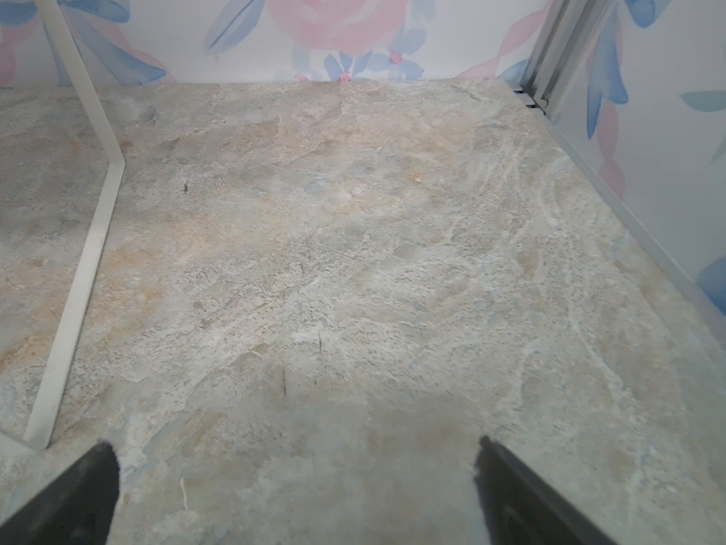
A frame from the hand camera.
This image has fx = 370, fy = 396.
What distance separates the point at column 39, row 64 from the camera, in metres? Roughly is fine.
0.33 metres

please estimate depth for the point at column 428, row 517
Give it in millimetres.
161 millimetres

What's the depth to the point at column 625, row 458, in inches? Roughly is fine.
7 inches

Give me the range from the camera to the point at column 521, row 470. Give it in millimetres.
87 millimetres

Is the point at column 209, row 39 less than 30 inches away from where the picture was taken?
yep

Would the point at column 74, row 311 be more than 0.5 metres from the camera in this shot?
nope

